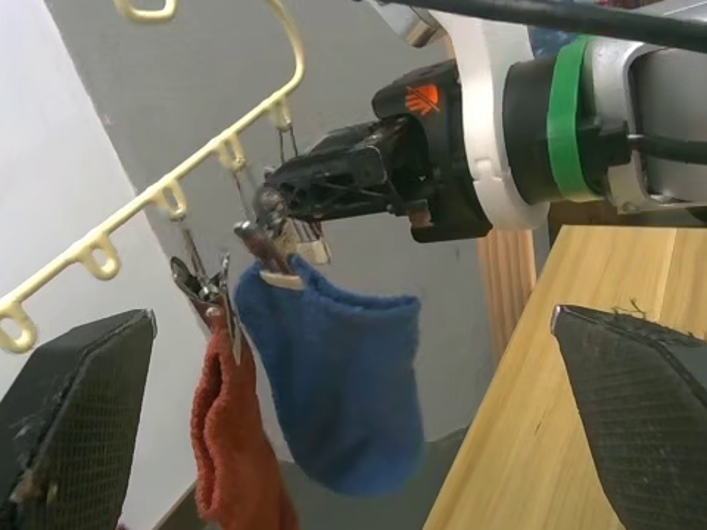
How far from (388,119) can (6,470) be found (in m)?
0.173

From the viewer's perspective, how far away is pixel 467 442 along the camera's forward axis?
0.399m

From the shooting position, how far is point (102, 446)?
72mm

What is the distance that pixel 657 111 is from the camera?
0.175m

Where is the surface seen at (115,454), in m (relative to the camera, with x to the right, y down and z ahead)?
(-0.032, 0.026, 0.076)

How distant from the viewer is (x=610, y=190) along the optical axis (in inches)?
7.37

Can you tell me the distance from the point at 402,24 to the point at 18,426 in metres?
0.178

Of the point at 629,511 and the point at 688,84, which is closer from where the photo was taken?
the point at 629,511

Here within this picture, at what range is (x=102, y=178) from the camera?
0.898 meters

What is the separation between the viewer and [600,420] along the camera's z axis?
9.4 cm

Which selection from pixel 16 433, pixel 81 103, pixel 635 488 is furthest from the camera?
pixel 81 103

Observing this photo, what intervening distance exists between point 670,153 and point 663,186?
1.5cm

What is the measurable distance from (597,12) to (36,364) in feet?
0.438

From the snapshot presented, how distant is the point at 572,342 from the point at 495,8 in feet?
0.278

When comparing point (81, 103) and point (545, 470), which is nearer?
point (545, 470)

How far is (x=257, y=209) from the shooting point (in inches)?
9.26

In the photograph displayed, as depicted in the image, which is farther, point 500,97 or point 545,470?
point 545,470

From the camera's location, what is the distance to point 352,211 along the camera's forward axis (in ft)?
0.715

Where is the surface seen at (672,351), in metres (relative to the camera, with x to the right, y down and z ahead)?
(0.041, 0.011, 0.079)

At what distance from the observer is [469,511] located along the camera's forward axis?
354 mm

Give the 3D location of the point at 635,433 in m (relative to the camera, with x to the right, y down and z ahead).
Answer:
(0.039, 0.023, 0.084)

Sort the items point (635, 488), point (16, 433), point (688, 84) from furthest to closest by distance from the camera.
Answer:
point (688, 84)
point (635, 488)
point (16, 433)

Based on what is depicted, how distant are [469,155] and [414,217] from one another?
0.113ft
